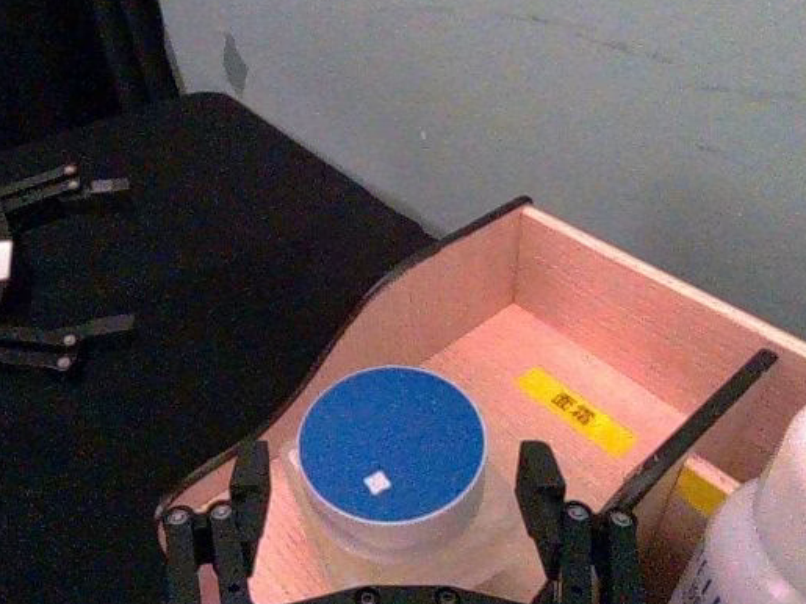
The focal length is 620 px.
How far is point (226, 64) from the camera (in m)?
0.716
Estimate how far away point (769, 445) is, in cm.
21.1
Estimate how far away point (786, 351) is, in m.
0.191
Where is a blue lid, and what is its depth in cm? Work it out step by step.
Position in the image: (392, 440)
Edges: (300, 454), (482, 434)
Size in pixels = √((482 - 300)² + (454 - 434)²) = 183 px
Actual size ≈ 4.5 cm
Depth = focal length × actual size / size in pixels = 620 × 4.5 / 183 = 15.2 cm
